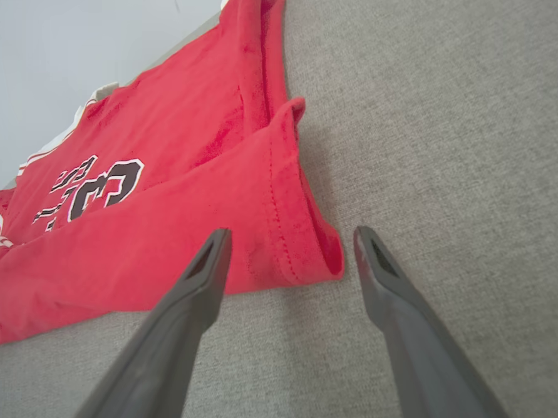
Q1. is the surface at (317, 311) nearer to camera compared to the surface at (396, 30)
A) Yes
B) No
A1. A)

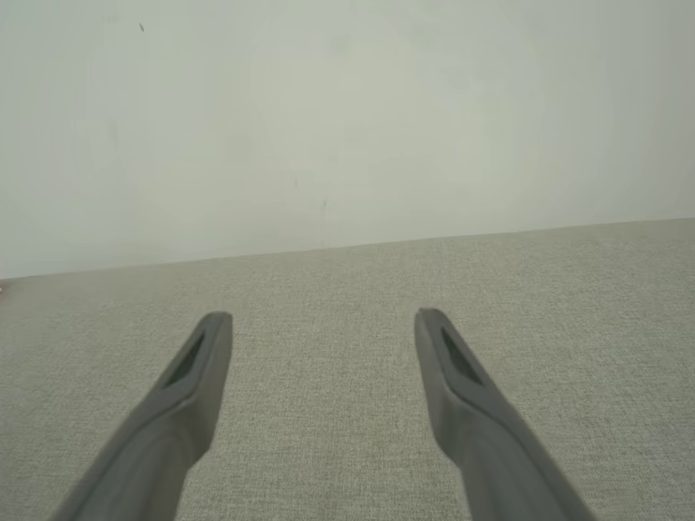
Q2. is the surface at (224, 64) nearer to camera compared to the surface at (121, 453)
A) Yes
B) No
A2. B)

